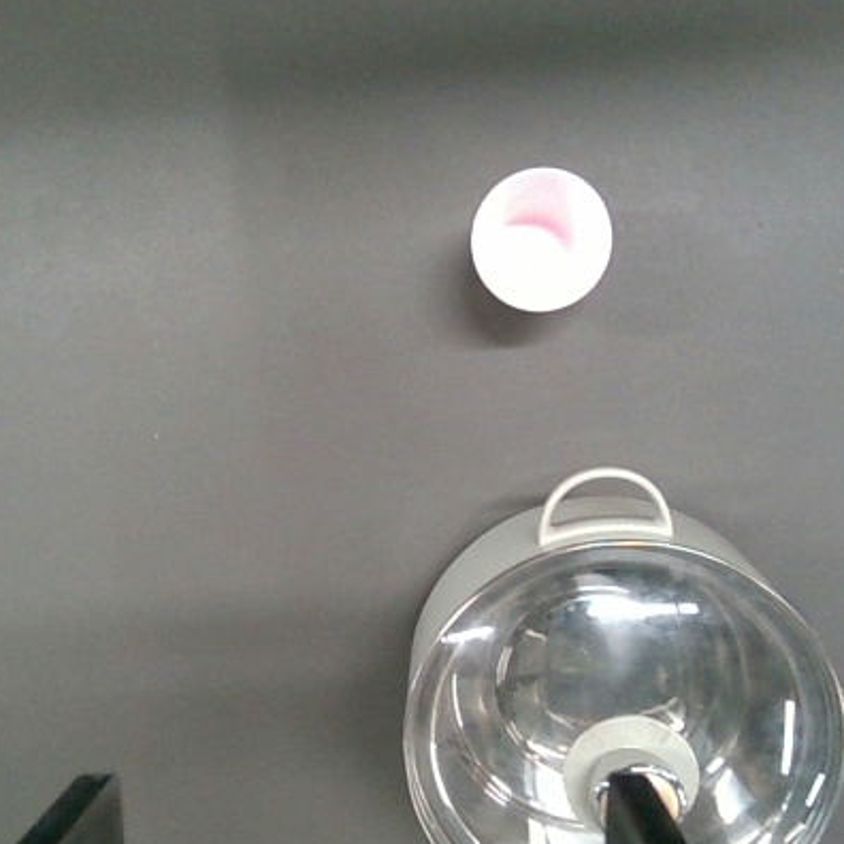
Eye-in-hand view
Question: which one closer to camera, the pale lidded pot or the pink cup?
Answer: That's the pale lidded pot.

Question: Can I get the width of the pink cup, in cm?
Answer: Something like 7.9 cm.

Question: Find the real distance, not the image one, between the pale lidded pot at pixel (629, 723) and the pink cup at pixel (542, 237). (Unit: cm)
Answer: 30.3 cm or so.

